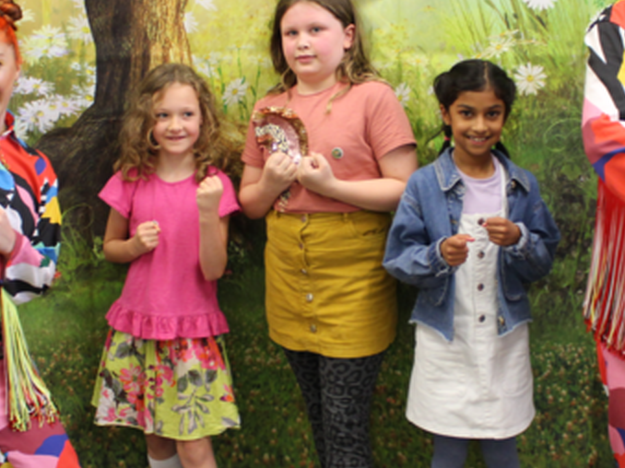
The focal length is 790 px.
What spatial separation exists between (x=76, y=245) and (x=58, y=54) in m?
0.64

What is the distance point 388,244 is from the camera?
2164 mm

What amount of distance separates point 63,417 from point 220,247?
931 mm

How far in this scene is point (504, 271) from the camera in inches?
84.5

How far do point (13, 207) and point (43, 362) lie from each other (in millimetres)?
874

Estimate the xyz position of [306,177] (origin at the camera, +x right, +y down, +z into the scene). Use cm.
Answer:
(-2, -16, 216)

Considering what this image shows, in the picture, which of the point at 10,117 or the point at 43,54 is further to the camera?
the point at 43,54

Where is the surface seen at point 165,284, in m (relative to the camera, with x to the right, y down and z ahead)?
(-0.44, 0.15, 2.36)

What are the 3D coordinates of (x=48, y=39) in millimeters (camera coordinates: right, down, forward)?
(-863, -637, 2551)

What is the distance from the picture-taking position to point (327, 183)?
215 centimetres

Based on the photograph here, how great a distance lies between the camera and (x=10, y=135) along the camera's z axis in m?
2.09

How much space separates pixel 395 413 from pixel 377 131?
0.94m

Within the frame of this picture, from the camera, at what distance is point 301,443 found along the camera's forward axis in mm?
2667

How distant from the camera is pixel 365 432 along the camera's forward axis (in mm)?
2327

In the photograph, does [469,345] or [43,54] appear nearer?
[469,345]

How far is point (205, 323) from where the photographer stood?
7.72 ft

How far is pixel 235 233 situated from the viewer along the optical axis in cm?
258

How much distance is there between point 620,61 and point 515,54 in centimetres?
60

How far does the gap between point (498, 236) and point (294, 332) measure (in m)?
0.67

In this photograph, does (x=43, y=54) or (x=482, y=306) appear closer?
(x=482, y=306)

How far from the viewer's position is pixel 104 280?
2.65 metres
